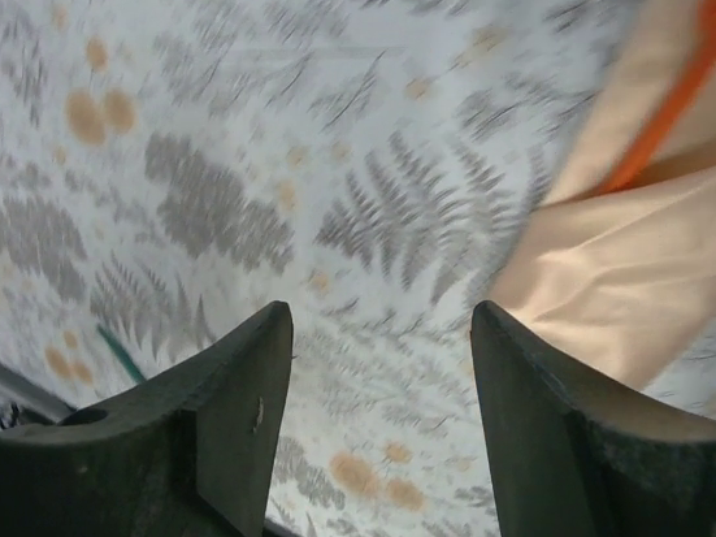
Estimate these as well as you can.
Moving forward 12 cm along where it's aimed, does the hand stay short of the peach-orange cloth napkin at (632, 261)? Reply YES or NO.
NO
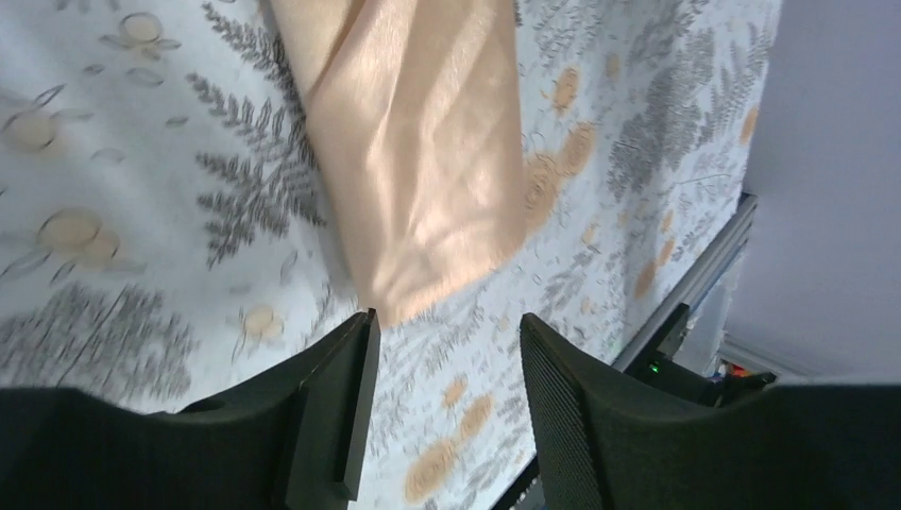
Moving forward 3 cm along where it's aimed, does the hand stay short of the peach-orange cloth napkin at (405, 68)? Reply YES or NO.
YES
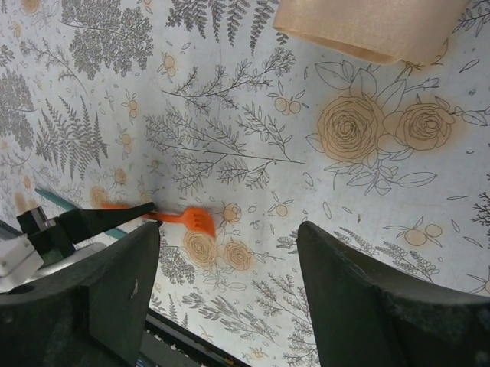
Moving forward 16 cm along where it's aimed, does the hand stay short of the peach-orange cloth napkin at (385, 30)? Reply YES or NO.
NO
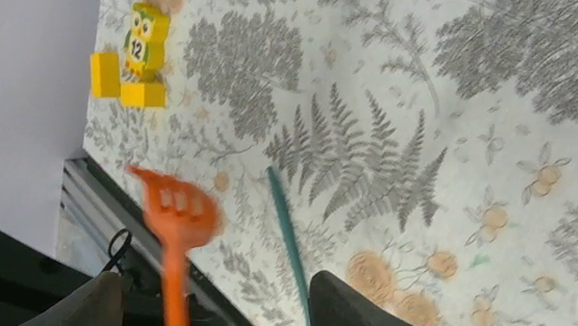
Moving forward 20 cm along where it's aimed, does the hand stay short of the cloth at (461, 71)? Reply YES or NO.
NO
